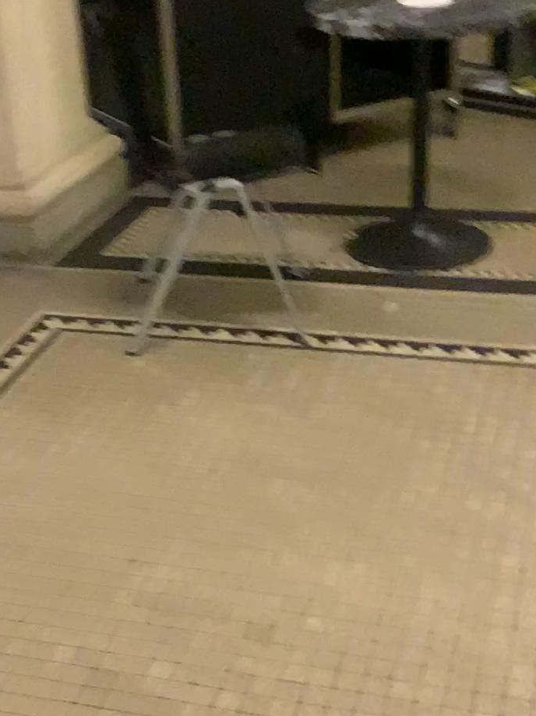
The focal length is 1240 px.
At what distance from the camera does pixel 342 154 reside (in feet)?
15.6

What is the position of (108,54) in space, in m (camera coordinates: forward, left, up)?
(4.73, 0.61, 1.16)

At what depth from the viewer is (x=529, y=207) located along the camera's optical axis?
4127 mm

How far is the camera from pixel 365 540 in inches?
95.1

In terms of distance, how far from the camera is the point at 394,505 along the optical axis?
2526 mm

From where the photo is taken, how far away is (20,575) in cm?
234

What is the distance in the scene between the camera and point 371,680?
205 centimetres

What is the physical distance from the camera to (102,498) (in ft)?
8.47

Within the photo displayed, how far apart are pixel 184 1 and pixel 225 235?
78 centimetres

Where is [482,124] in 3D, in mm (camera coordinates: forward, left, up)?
(5019, -857, 934)

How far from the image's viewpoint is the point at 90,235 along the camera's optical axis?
13.3ft

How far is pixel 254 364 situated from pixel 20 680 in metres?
1.26

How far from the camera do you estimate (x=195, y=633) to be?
2.17 metres

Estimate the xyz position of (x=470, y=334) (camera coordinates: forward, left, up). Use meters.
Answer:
(3.24, -0.52, 0.06)
